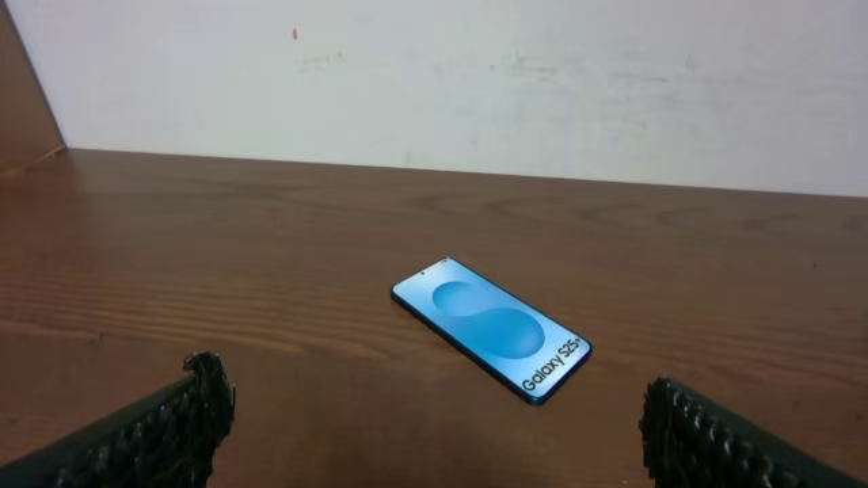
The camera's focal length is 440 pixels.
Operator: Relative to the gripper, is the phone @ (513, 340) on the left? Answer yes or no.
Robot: No.
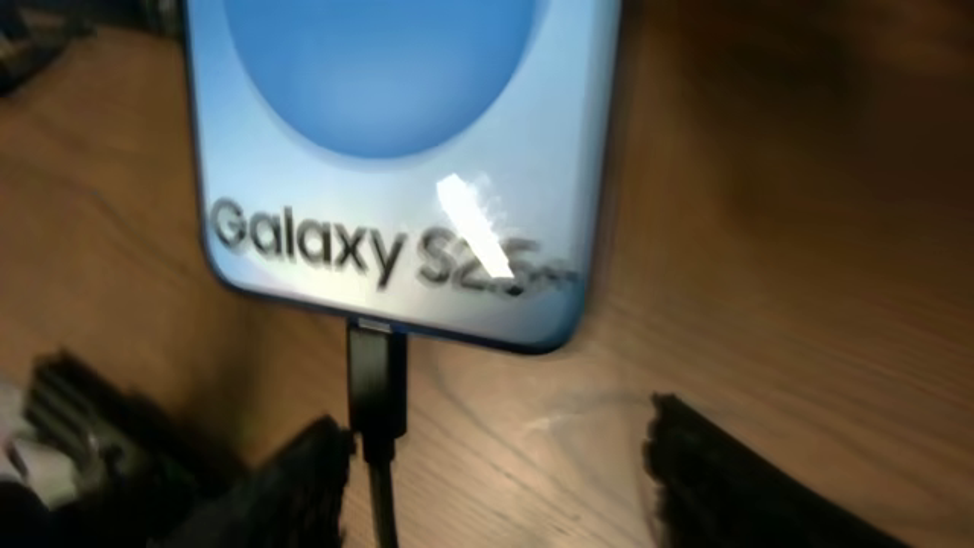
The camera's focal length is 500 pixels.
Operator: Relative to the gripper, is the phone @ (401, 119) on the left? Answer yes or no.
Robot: Yes.
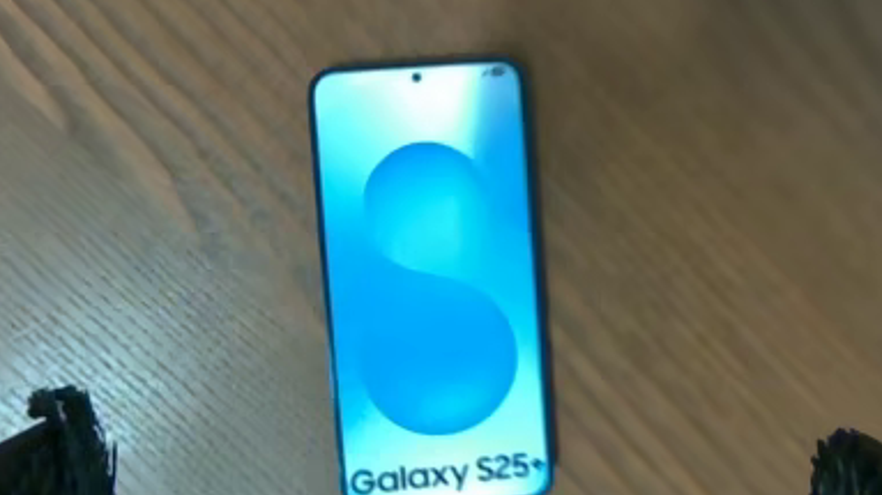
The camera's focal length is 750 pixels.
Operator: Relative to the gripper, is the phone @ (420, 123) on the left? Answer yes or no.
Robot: Yes.
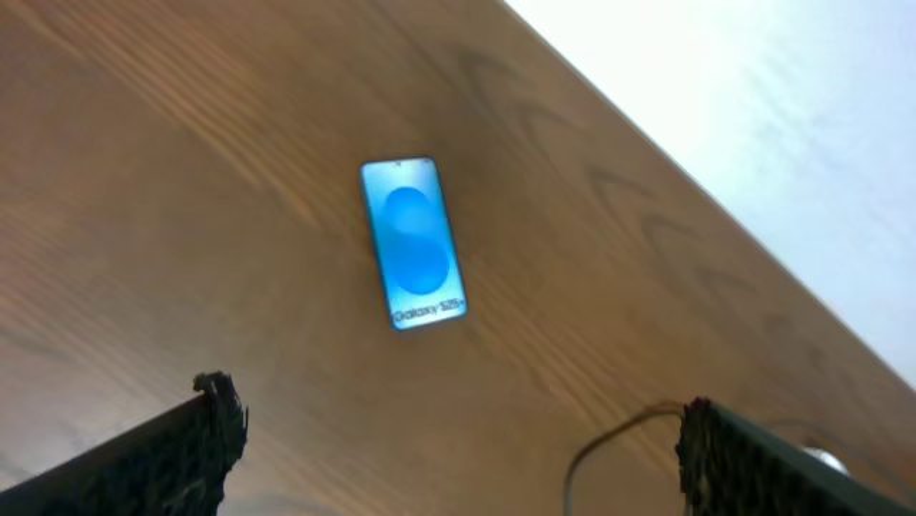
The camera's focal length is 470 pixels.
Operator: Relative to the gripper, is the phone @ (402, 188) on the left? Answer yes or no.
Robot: Yes.
